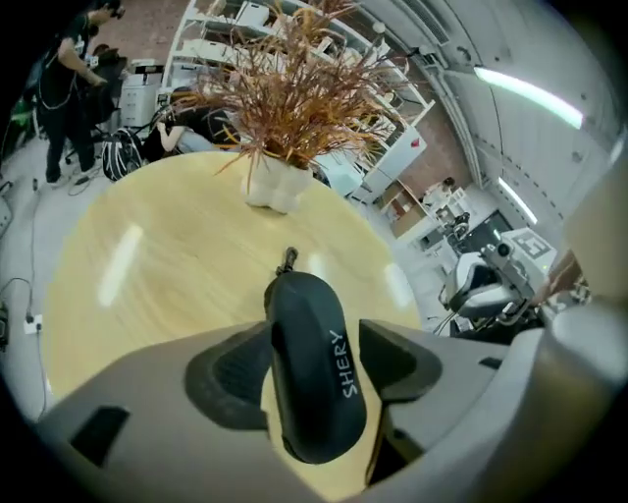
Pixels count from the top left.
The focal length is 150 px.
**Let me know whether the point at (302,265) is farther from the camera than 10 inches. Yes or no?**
no

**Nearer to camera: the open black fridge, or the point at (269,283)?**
not in the image

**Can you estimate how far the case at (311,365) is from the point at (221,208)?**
roughly 8.2 inches

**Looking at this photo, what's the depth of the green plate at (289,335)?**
not in this picture

